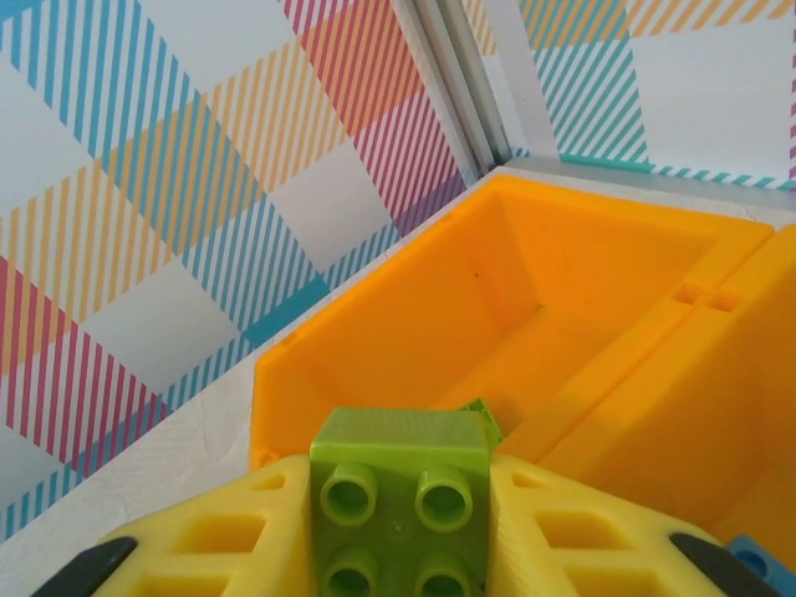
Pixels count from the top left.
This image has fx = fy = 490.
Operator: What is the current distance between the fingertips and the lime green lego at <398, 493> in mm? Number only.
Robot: 6
